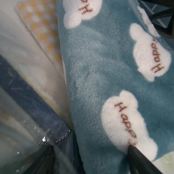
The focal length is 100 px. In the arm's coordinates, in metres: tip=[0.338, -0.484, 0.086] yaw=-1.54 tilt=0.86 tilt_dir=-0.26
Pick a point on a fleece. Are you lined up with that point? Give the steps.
Fleece: at (105, 75)
Where the gripper would land if it went straight down: (91, 147)
Gap right in the image ≈ 0.011 m
Gap up in the image ≈ 0.068 m
Image right, in the arm's axes = (cos(yaw), sin(yaw)) = (cos(-1.54), sin(-1.54)) = (0.031, -1.000)
Image up, in the arm's axes = (-sin(yaw), cos(yaw)) = (1.000, 0.031)
Move = gap right * image right + gap up * image up = 0.011 * (0.031, -1.000) + 0.068 * (1.000, 0.031) = (0.068, -0.009) m
Goal = tip + move = (0.338, -0.484) + (0.068, -0.009) = (0.406, -0.493) m
Distance to move = sqrt(0.068^2 + (-0.009)^2) = 0.069 m
Lined up (within 0.02 m)? 0.069 >= 0.02, so no
